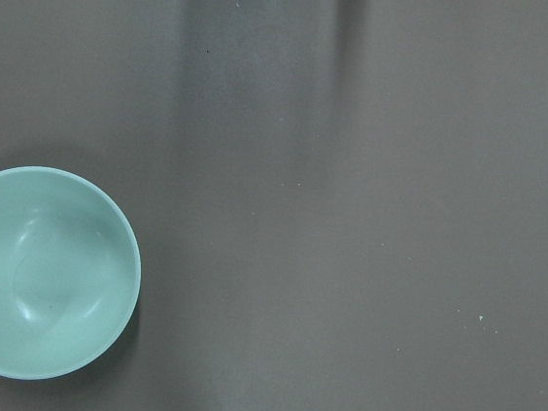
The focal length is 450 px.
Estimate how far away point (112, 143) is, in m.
0.344
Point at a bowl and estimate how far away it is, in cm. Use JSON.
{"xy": [35, 257], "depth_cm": 33.3}
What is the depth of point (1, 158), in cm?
33.8
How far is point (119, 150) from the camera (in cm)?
34.4
